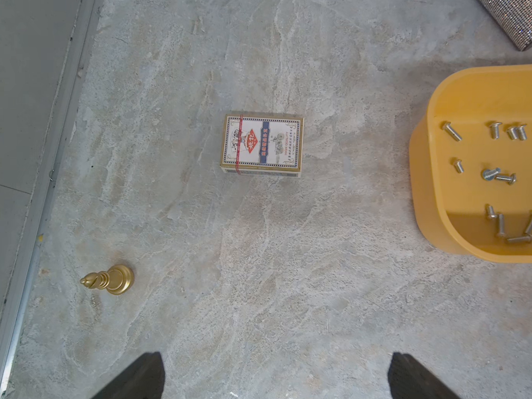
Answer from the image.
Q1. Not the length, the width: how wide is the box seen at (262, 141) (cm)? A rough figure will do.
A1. 8

